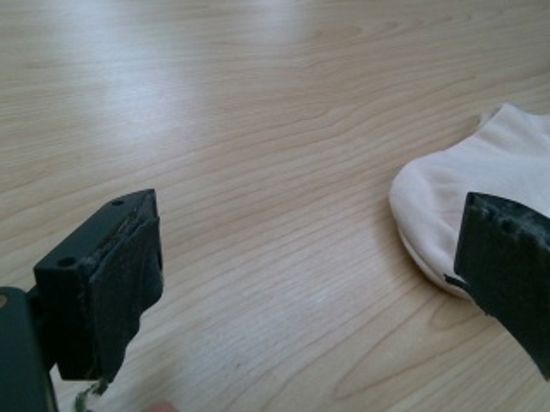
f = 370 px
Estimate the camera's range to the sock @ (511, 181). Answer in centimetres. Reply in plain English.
The depth of the sock @ (511, 181) is 19.9 cm.
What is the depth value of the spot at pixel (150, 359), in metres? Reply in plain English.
The spot at pixel (150, 359) is at a depth of 0.119 m.
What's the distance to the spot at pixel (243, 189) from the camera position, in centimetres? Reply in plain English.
In camera coordinates, the spot at pixel (243, 189) has a depth of 17.5 cm.
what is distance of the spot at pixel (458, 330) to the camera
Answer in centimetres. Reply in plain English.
Measured from the camera, the spot at pixel (458, 330) is 14.7 cm away.
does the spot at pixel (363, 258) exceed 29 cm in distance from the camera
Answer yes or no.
no
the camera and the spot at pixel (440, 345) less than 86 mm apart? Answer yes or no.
no
